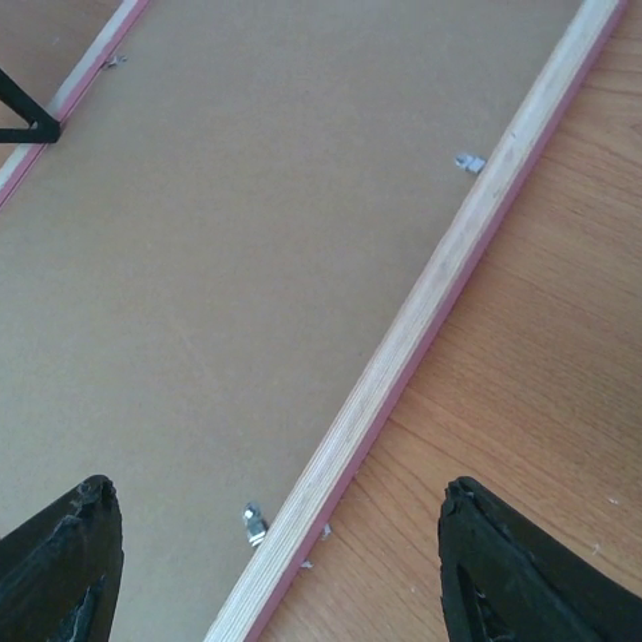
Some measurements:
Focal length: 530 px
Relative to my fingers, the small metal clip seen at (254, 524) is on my left.
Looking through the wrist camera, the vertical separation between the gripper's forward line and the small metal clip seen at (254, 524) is 12.4 centimeters down.
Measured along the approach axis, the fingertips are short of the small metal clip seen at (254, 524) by 10.1 centimeters.
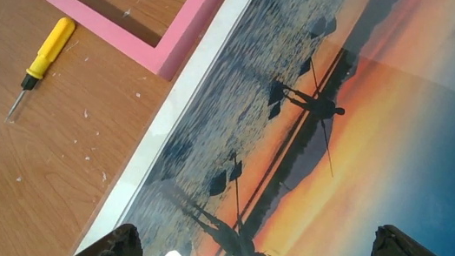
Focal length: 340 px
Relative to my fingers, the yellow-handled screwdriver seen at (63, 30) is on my left.
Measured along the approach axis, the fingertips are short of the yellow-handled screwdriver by 33.9 centimeters.
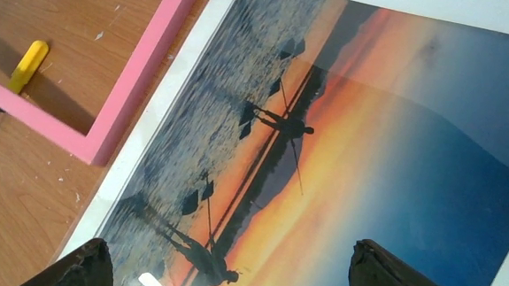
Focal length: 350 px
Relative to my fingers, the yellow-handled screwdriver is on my left.
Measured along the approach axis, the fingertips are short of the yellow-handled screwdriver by 34.1 centimeters.
